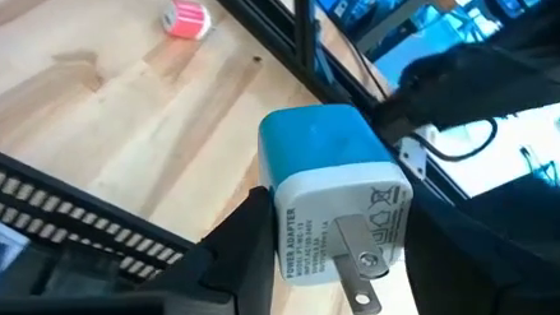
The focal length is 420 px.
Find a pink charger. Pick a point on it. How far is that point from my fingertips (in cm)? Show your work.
Where the fingertips would meet: pixel (347, 210), depth ≈ 10.9 cm
Pink charger: pixel (185, 21), depth ≈ 39.4 cm
Ahead = object depth - fingertip depth = 39.4 - 10.9 = 28.5 cm
Right of the fingertips ≈ -12.5 cm
Down from the fingertips ≈ -13.1 cm
Total distance = √(ahead² + right² + down²) = √(28.5² + (-12.5)² + (-13.1)²) = 33.8 cm
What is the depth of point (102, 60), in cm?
33.4
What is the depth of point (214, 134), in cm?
37.8
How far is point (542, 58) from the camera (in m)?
0.123
